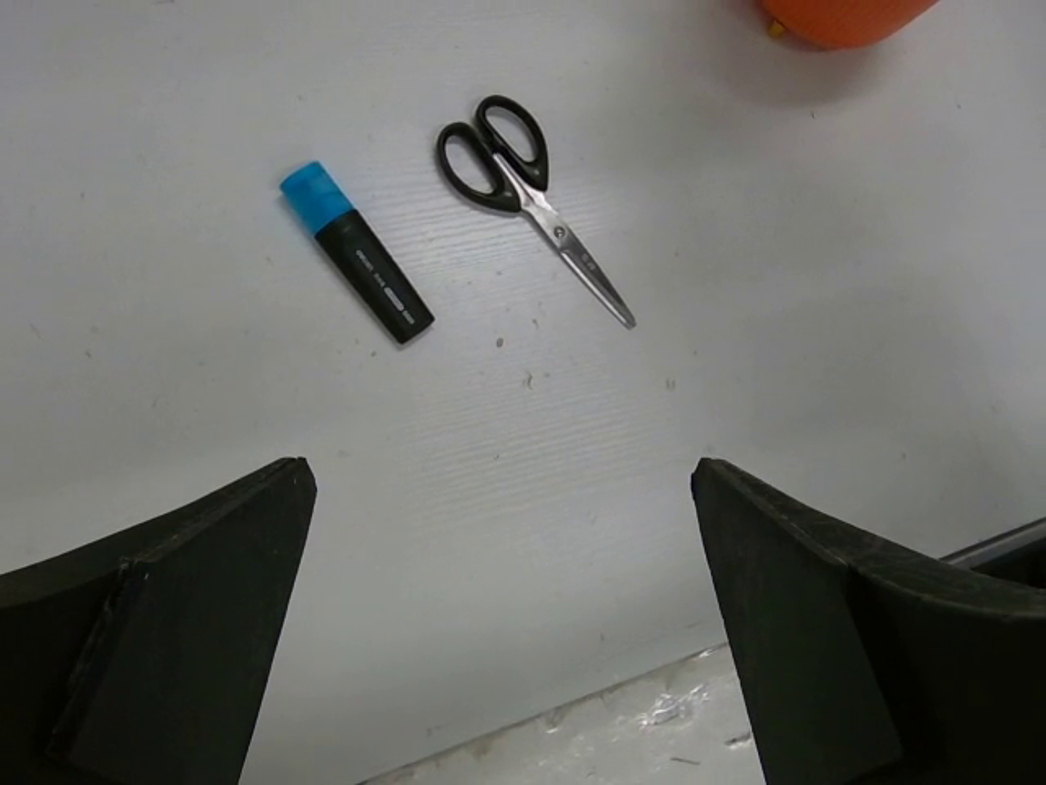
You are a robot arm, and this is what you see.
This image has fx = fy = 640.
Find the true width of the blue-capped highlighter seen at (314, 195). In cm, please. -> 2.5 centimeters
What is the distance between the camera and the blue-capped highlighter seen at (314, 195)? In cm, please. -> 32.9 centimeters
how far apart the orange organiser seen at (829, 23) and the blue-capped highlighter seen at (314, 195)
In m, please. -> 0.339 meters
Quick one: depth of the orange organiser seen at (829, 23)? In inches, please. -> 15.9 inches
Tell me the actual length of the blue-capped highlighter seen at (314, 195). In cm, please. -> 10.4 centimeters
